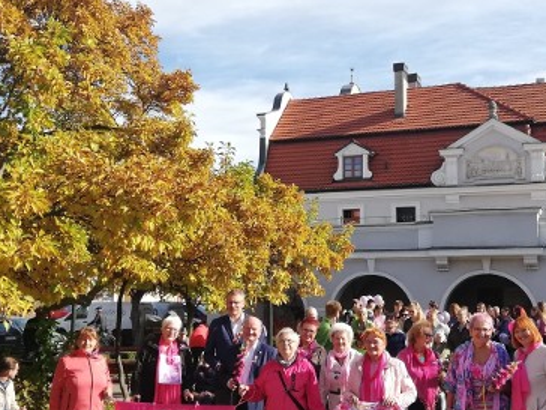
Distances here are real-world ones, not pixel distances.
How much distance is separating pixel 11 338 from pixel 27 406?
56.6 feet

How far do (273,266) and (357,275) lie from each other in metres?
13.4

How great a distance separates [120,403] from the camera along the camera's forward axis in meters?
8.10

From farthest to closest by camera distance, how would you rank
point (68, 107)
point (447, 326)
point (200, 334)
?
1. point (447, 326)
2. point (68, 107)
3. point (200, 334)

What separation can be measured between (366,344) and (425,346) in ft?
3.49

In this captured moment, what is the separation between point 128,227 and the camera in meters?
8.15

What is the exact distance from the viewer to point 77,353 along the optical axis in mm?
7811

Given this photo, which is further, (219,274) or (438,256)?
(438,256)

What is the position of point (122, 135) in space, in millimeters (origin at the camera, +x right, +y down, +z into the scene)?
(-2421, -1108, 12734)

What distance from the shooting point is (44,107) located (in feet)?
34.2

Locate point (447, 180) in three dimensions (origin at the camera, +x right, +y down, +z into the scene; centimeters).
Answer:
(733, -101, 3267)

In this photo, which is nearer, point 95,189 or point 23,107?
point 95,189

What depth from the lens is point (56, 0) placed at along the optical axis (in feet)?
46.2

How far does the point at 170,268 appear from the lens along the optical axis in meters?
13.9

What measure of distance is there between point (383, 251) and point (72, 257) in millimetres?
24082

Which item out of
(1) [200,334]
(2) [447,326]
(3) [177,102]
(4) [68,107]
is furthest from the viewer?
(2) [447,326]

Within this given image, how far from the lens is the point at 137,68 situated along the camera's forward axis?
1583 centimetres

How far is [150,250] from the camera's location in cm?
880

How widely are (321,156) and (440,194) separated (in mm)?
6047

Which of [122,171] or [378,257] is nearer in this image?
[122,171]

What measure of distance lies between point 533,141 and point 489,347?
2597cm

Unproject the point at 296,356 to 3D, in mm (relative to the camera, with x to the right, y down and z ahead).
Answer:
(216, 1404, 7252)

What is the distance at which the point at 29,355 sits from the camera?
13.8m
